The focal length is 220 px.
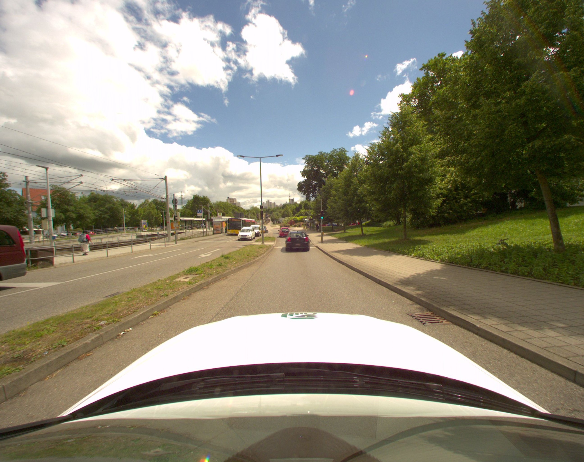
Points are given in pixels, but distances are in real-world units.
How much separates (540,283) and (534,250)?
289 cm

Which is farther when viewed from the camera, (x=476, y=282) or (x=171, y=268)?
(x=171, y=268)

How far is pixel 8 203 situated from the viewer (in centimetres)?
2495

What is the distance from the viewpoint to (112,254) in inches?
564

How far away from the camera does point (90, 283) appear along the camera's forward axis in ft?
22.6

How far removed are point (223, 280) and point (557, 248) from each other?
10.3 meters

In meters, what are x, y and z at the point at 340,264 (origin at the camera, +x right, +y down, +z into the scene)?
(1.97, 1.51, 9.66)

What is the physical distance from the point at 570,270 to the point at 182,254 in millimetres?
16586

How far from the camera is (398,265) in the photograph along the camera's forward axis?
8086 mm

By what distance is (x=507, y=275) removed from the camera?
5797mm

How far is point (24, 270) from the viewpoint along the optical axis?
6405 millimetres

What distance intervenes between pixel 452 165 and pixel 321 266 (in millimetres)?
5993

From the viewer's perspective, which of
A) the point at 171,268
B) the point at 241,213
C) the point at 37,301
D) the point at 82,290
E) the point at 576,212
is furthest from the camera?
the point at 241,213

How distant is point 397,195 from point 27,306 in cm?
1565

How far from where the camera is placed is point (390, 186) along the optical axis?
13.8m

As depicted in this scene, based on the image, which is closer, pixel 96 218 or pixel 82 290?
pixel 82 290

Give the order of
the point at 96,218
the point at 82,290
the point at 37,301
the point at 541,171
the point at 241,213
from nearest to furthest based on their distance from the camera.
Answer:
the point at 37,301 < the point at 82,290 < the point at 541,171 < the point at 96,218 < the point at 241,213

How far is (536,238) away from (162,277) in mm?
15047

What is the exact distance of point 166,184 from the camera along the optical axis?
74.4 ft

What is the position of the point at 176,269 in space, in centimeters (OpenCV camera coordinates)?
(-491, 161, 900)

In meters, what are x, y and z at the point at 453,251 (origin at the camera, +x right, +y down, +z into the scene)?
(6.24, 0.86, 8.67)

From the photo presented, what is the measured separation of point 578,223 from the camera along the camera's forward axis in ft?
33.6

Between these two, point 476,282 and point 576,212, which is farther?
point 576,212
